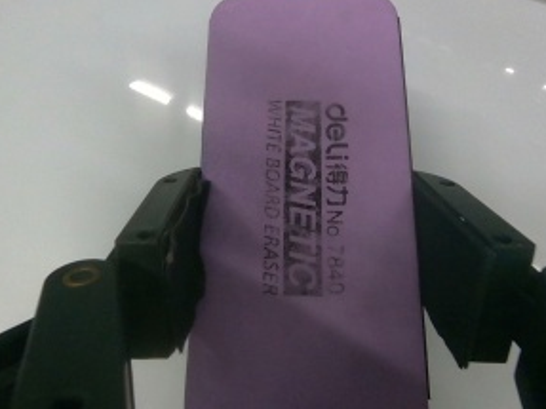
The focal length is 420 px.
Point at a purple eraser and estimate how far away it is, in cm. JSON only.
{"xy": [309, 337], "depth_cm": 7.8}
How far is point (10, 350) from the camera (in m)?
0.06
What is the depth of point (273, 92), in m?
0.09
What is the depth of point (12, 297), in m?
0.15
